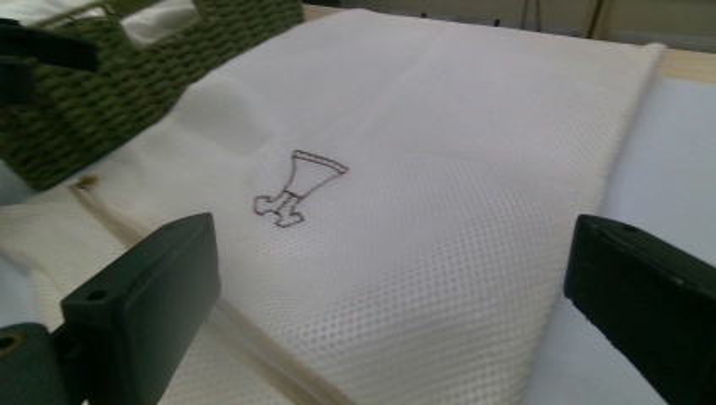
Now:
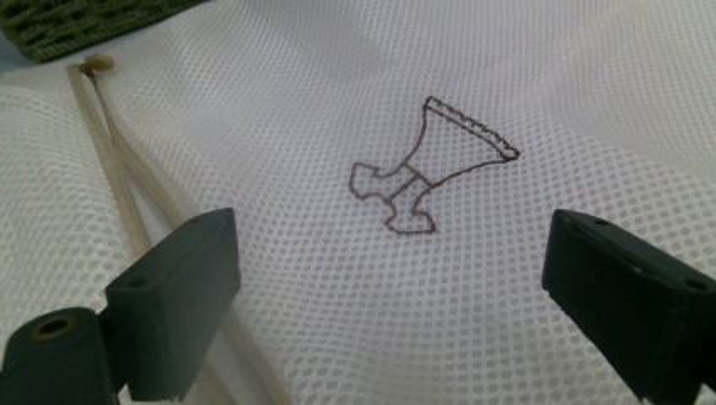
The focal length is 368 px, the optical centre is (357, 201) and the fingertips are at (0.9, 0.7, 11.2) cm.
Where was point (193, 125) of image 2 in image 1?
[157, 200]
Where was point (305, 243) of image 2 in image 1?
[232, 245]
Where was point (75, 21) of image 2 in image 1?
[65, 158]
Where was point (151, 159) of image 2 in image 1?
[134, 225]
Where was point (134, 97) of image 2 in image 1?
[115, 194]
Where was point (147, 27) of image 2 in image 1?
[114, 150]
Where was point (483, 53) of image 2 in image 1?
[325, 118]
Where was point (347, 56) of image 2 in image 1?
[245, 139]
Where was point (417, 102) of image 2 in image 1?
[288, 155]
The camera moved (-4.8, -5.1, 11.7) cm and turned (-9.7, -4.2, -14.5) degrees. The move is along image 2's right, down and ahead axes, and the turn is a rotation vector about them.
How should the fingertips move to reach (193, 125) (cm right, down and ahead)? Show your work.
Same point in image 1: (157, 200)
Lens distortion: small
Corrected for the turn = (157, 200) rotated by (9.7, 4.2, 14.5) degrees = (200, 92)
Shift in y = 92 - 125 = -33 px
Pixels from centre = 92 - 201 = -109 px
Depth = (focal length · move down - pixels from centre · move ahead) / shift = (368 · (-5.1) - (-109) · 11.7) / (-33) = (-1876.8 - (-1275.3)) / (-33) = -601.5 / (-33) = 18.2 cm
Right of the camera = (x - centre x) · depth / focal length = (193 - 357) · 18.2 / 368 = -8.1 cm
Down from the camera = (y - centre y) · depth / focal length = (125 - 201) · 18.2 / 368 = -3.8 cm
Offset = (right, down, depth) - fingertips = (-8.1, -3.8, 18.2) - (0.9, 0.7, 11.2) = (-9.0, -4.5, 7.0) cm
Between the fingers? no
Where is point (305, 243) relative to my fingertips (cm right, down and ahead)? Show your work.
Same point in image 1: (232, 245)
Lens distortion: small
Corrected for the turn = (232, 245) rotated by (9.7, 4.2, 14.5) degrees = (262, 154)
Shift in y = 154 - 243 = -89 px
Pixels from centre = 154 - 201 = -47 px
Depth = (focal length · move down - pixels from centre · move ahead) / shift = (368 · (-5.1) - (-47) · 11.7) / (-89) = (-1876.8 - (-549.9)) / (-89) = -1326.9 / (-89) = 14.9 cm
Right of the camera = (x - centre x) · depth / focal length = (305 - 357) · 14.9 / 368 = -2.1 cm
Down from the camera = (y - centre y) · depth / focal length = (243 - 201) · 14.9 / 368 = 1.7 cm
Offset = (right, down, depth) - fingertips = (-2.1, 1.7, 14.9) - (0.9, 0.7, 11.2) = (-3.0, 1.0, 3.7) cm
Between the fingers? no
